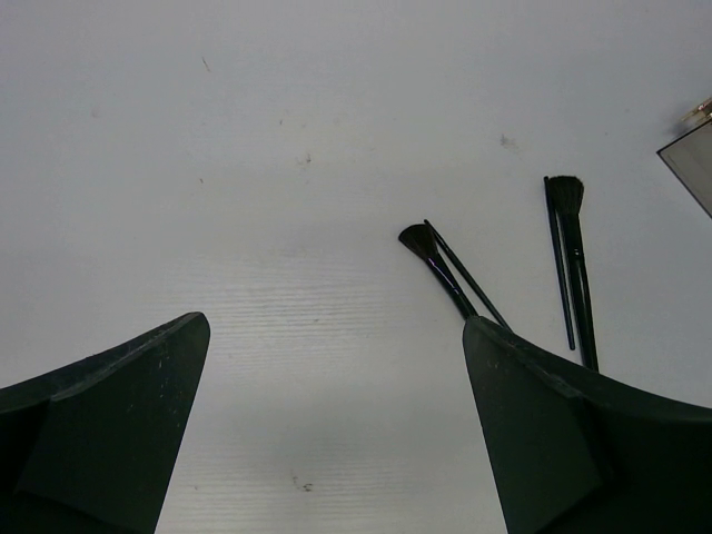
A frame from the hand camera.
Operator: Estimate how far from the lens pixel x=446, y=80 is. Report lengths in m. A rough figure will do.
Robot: 0.43 metres.
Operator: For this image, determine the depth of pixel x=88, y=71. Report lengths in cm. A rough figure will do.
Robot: 39 centimetres.
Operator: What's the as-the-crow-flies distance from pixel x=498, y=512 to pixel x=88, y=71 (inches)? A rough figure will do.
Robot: 21 inches.
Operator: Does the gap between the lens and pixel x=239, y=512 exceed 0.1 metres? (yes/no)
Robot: Yes.
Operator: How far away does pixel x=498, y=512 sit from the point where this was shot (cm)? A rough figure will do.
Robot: 35 centimetres.
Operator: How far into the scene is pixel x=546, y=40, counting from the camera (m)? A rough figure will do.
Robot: 0.45 metres.
